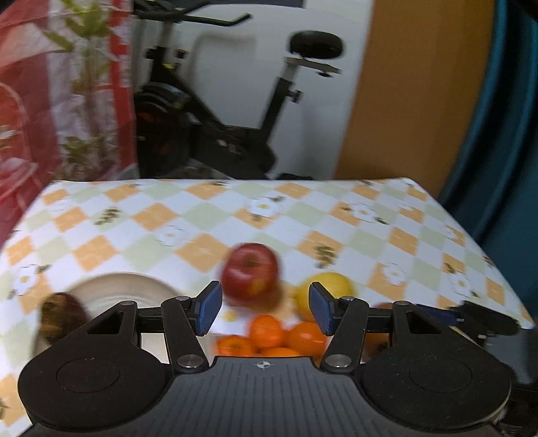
Prompt: left or right: which way must the exercise bike near x=178, y=129 shift to be centred horizontally in the frame?
Response: Right

Prompt: Toward which side of the frame must the exercise bike near x=178, y=129 be moved to get to the yellow lemon near x=337, y=284? Say left or right.
Response: Right

Prompt: Does the exercise bike near x=178, y=129 need to move down or up in the image so that it reaches the red apple near x=249, y=279?
Response: Down

Prompt: For the exercise bike near x=178, y=129 to reach the yellow lemon near x=337, y=284, which vertical direction in the image does it need to move?
Response: Down

Prompt: Is the red apple near x=249, y=279 too wide to fit between the fingers when they open to 2.3 centimetres?
Response: Yes

Prompt: With the yellow lemon near x=337, y=284 as reference, answer right or left: where is the red apple near x=249, y=279 in the image?
Response: Left

Prompt: Would getting the exercise bike near x=178, y=129 to the yellow lemon near x=337, y=284 involve moving it closer to the camera or farther from the camera?
Response: Closer

